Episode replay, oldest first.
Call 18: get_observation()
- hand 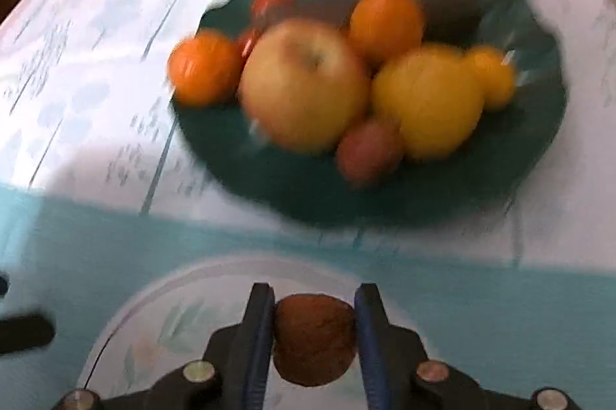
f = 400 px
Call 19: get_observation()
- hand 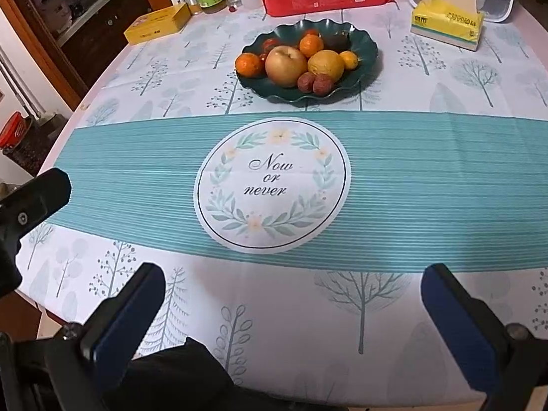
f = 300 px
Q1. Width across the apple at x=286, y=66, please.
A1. about 6.2 centimetres

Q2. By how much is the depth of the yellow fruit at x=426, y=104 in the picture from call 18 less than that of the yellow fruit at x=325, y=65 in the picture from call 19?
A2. 25.4 centimetres

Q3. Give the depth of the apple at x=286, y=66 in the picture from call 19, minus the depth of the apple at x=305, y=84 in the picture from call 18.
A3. 25.4 centimetres

